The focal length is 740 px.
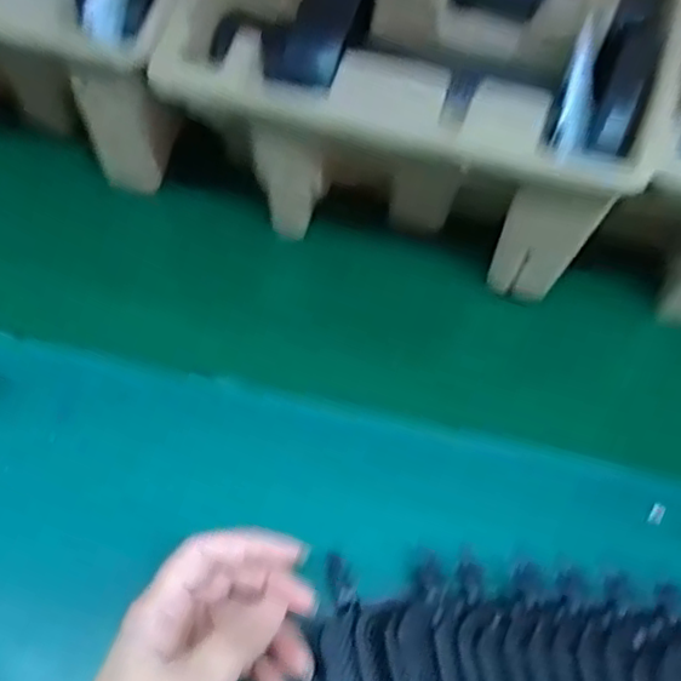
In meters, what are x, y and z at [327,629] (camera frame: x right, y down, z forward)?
(-0.006, 0.139, 0.338)

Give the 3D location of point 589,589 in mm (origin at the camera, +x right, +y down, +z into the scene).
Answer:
(113, 116, 338)

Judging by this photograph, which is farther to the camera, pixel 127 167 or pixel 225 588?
pixel 127 167

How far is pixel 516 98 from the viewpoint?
14.26 inches

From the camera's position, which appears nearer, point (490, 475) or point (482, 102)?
point (482, 102)

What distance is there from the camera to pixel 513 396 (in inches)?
19.03

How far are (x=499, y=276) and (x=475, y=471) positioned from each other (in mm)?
126

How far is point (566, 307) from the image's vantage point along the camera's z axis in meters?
0.477

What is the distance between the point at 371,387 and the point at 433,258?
0.283 feet

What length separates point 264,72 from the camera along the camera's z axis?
387 millimetres

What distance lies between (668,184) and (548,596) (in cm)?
18.8

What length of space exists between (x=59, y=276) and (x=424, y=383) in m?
0.251

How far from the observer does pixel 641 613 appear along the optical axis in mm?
337

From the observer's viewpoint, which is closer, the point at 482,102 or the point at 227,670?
the point at 227,670

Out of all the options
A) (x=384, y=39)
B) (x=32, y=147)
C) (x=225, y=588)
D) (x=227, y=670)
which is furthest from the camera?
(x=32, y=147)

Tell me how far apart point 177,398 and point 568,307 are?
23.9 cm

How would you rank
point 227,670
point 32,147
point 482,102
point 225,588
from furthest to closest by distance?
point 32,147, point 482,102, point 225,588, point 227,670

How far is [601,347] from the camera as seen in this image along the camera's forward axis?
1.548 feet

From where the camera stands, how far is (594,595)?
33.7 centimetres

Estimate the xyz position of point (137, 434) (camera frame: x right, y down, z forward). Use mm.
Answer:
(-118, 56, 417)

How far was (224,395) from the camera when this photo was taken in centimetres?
45.6

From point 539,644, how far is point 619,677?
3.6 centimetres

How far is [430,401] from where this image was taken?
1.609 feet
